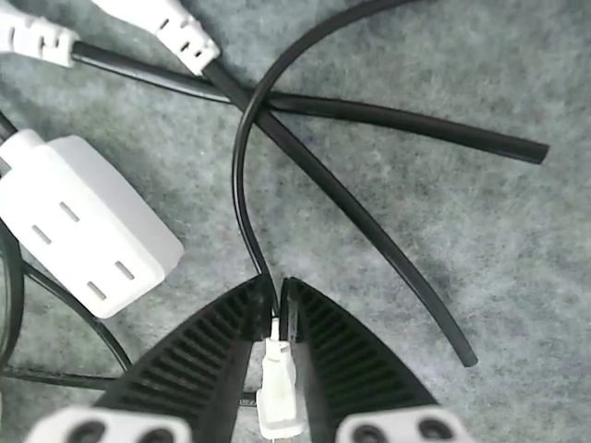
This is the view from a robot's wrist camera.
Tell me the distance from the viewpoint to point <343, 350>. Answer in cm.
=> 9.7 cm
Tell me the distance from the viewpoint to point <579, 312>. Answer in cm.
=> 14.0 cm
Tell me the distance from the viewpoint to point <538, 389>. Answer in cm.
=> 15.2 cm
Tell me the distance from the viewpoint to point <154, 409>. Answer in cm.
=> 8.0 cm
Tell me the distance from the viewpoint to point <428, 400>. Answer in cm.
=> 8.3 cm
